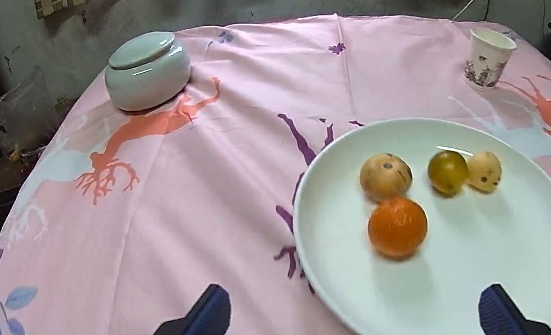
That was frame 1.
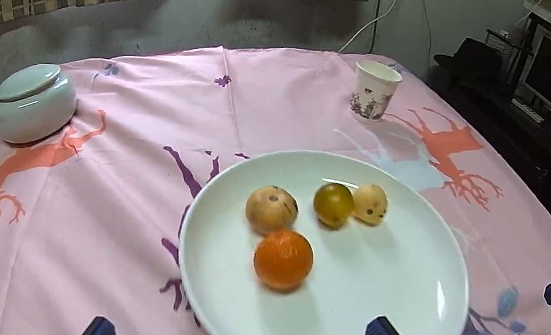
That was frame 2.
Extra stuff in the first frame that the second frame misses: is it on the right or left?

left

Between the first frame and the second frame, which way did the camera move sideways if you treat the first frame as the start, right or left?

right

